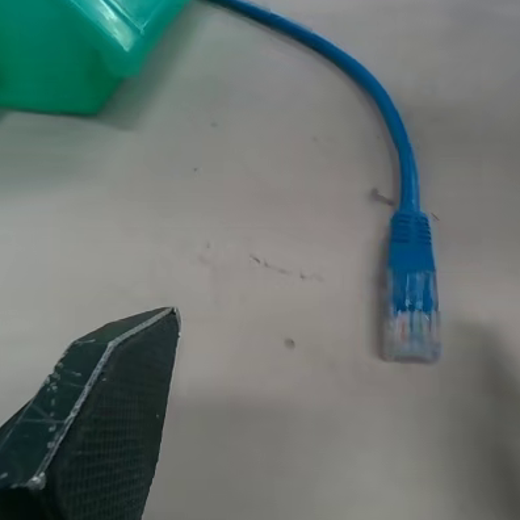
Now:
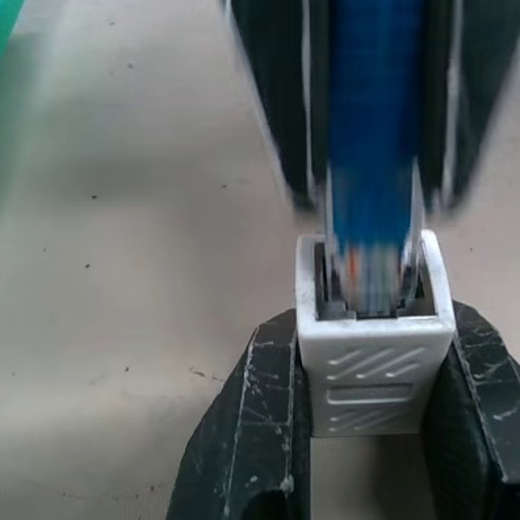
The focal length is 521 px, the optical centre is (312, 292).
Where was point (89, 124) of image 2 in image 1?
[228, 74]
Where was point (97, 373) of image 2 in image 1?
[186, 238]
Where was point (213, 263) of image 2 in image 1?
[289, 188]
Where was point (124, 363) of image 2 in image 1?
[205, 236]
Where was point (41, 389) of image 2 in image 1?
[145, 239]
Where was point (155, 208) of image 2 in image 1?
[258, 142]
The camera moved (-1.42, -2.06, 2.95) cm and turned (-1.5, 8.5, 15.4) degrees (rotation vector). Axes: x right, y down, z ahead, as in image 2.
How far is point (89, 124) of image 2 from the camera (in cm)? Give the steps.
Same point in image 1: (228, 74)
Lens distortion: small
Without the rotation = (228, 74) rotated by (1.5, -8.5, -15.4) degrees = (85, 90)
Parallax in y = 90 - 124 = -34 px
Pixels from centre = 90 - 292 = -202 px
Depth = (focal length × move down - pixels from centre × move ahead) / parallax = (521 × (-2.06) - (-202) × 2.95) / (-34) = (-1073.26 - (-595.9)) / (-34) = -477.36 / (-34) = 14.0 cm
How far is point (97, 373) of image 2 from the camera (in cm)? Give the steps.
Same point in image 1: (186, 238)
Lens distortion: small
Without the rotation = (186, 238) rotated by (1.5, -8.5, -15.4) degrees = (89, 269)
Parallax in y = 269 - 373 = -104 px
Pixels from centre = 269 - 292 = -23 px
Depth = (focal length × move down - pixels from centre × move ahead) / parallax = (521 × (-2.06) - (-23) × 2.95) / (-104) = (-1073.26 - (-67.85)) / (-104) = -1005.41 / (-104) = 9.7 cm
